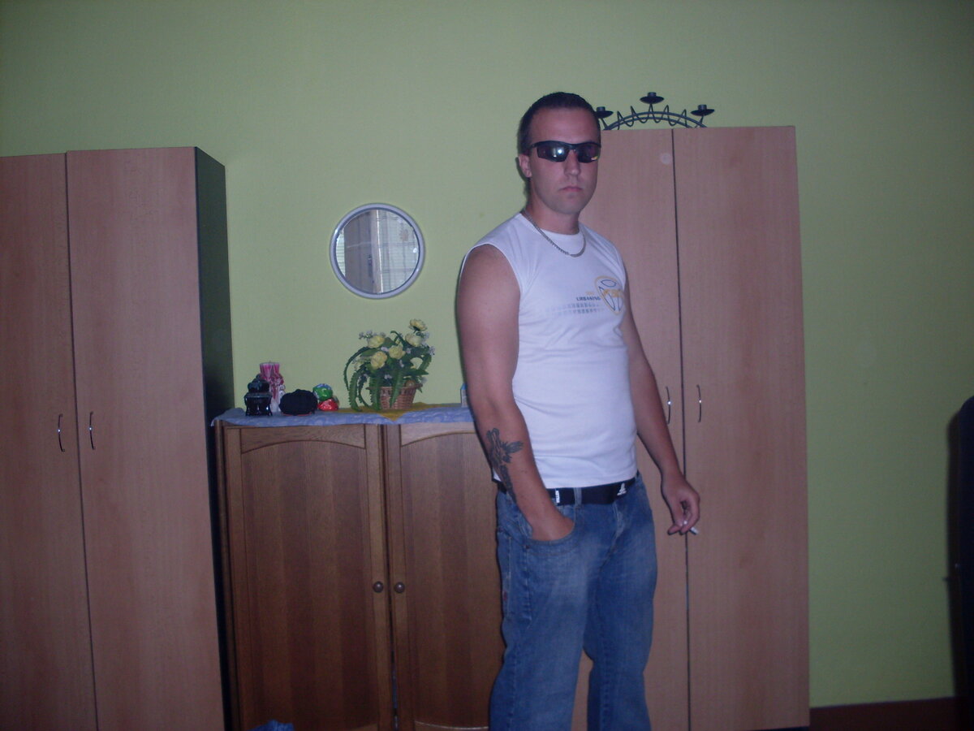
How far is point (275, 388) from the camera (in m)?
3.484
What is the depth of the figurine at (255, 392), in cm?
334.7
